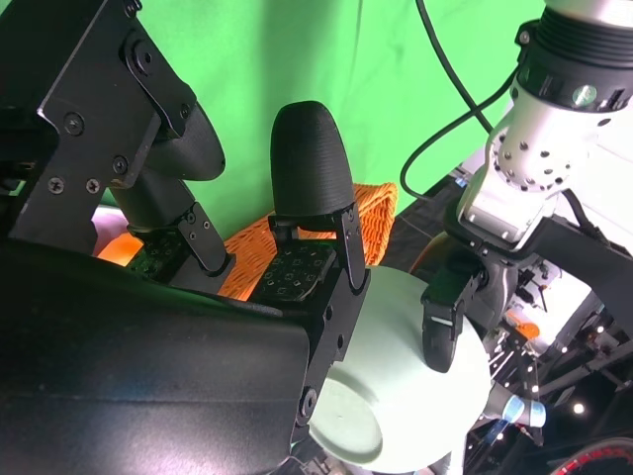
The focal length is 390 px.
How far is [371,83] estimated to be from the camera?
451mm

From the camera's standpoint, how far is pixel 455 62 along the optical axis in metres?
0.581

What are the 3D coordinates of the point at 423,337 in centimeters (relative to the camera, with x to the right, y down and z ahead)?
(8.2, 8.2, 31.0)

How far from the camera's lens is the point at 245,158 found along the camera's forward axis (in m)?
0.377

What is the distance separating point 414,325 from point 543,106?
19.2 cm

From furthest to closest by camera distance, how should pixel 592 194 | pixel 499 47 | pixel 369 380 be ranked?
pixel 592 194
pixel 499 47
pixel 369 380

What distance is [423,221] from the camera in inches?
46.22

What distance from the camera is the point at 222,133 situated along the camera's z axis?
33.6 cm

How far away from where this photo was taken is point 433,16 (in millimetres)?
463

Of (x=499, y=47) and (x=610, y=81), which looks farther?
(x=499, y=47)

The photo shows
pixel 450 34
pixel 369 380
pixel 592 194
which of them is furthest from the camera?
pixel 592 194

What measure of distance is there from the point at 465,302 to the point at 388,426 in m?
0.120

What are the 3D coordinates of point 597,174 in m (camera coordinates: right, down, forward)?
(1.590, -0.357, 2.187)

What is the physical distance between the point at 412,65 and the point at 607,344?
5941 millimetres

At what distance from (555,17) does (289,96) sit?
0.731ft

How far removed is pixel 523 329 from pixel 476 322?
3.019 meters

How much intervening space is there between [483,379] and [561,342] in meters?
6.257

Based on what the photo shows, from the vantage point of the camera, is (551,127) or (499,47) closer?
(551,127)

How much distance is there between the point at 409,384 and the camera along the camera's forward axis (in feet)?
1.025

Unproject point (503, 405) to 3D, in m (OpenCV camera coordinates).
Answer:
(0.517, 0.479, 1.081)

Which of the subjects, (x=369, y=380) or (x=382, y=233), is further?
(x=382, y=233)

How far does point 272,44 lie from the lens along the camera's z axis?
316mm

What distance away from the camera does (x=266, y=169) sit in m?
0.410
